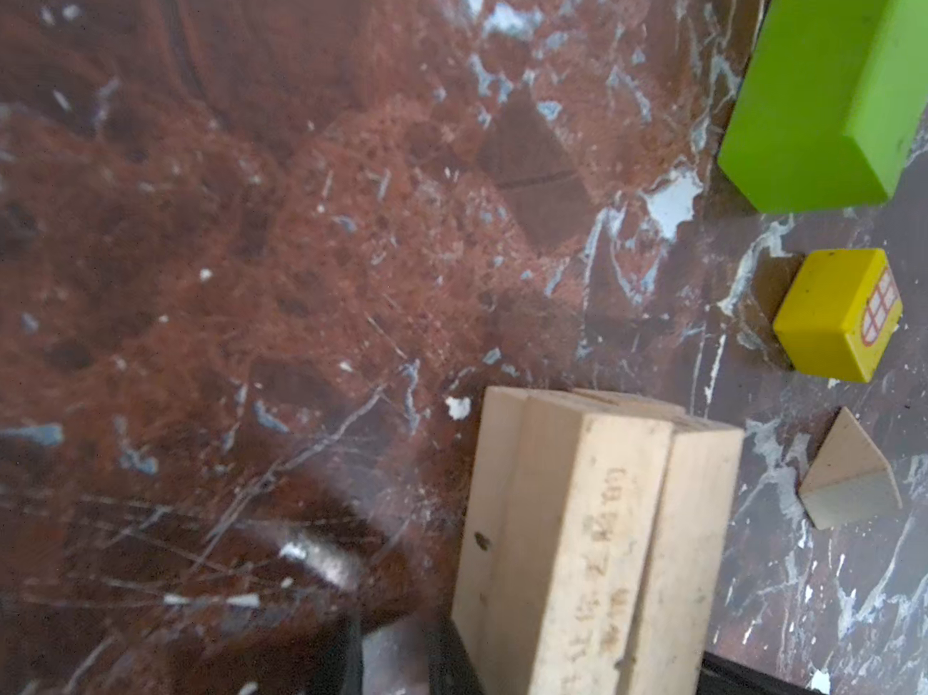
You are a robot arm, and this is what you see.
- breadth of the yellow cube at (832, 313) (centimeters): 3.4
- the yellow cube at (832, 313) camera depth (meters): 0.143
